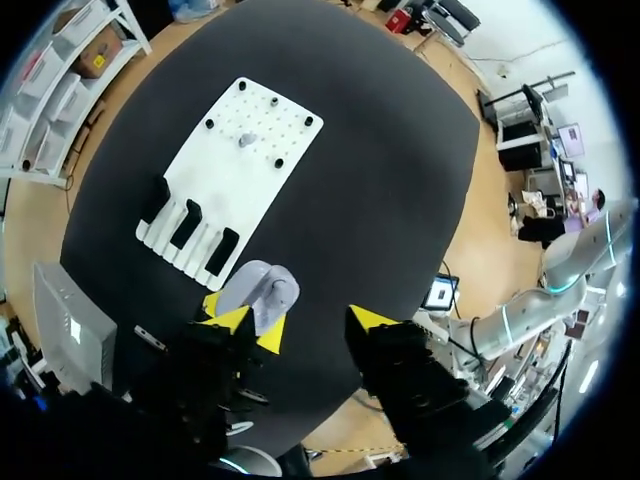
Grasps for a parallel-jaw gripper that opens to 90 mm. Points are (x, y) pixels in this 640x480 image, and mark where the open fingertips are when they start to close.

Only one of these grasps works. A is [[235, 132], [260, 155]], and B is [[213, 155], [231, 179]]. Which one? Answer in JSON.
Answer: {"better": "A", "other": "misses"}

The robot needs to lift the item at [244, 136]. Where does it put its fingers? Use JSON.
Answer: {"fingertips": [[238, 155], [259, 131]]}

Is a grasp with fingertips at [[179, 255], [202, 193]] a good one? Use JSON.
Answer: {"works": true}

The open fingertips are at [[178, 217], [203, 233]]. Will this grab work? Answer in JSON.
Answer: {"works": true}

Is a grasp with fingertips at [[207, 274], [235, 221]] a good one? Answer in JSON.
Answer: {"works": true}

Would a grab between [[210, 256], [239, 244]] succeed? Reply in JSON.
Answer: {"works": false, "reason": "too_narrow"}

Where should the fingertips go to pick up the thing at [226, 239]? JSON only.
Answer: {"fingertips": [[211, 241], [238, 259]]}

